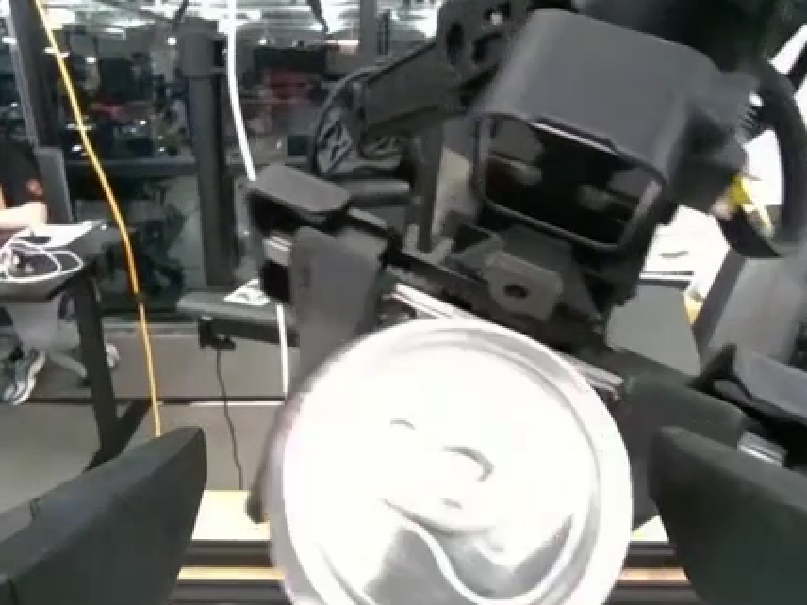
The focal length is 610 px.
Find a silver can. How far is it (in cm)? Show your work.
Position in the image: (449, 487)
Edge pixels: (268, 497), (630, 497)
Size in the image = 630 - 268 = 362 px
Actual size ≈ 6.0 cm
Distance from the camera = focal length · actual size / size in the image = 610 · 6.0 / 362 = 10.1 cm
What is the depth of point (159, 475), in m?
0.088
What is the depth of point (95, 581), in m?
0.073
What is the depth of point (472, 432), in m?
0.106
